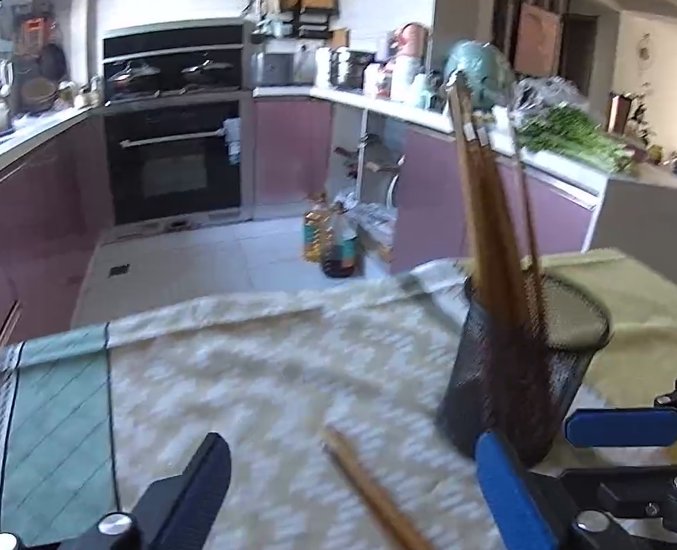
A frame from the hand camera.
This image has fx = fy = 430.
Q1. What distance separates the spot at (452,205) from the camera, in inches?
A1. 48.3 in.

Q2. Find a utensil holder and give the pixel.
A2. (523,378)

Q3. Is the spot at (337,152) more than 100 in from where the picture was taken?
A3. No.

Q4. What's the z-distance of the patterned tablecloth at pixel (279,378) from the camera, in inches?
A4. 11.2 in.

